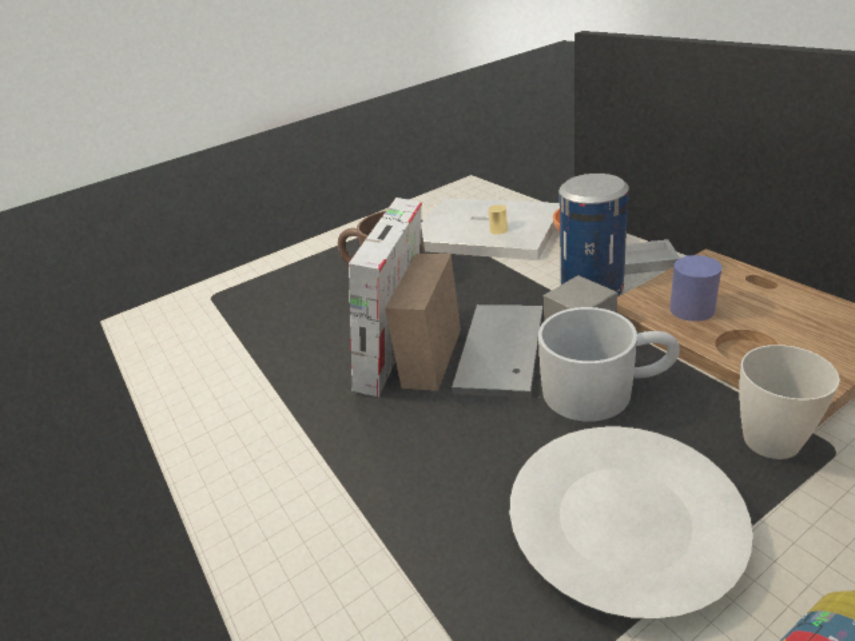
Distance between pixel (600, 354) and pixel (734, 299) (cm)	15.5
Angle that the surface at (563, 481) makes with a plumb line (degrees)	63
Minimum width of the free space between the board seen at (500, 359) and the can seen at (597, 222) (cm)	3.3
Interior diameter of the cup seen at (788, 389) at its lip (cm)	5.8
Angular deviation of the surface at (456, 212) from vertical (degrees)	90
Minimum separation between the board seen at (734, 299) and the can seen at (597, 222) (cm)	1.2
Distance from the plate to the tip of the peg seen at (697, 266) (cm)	4.8
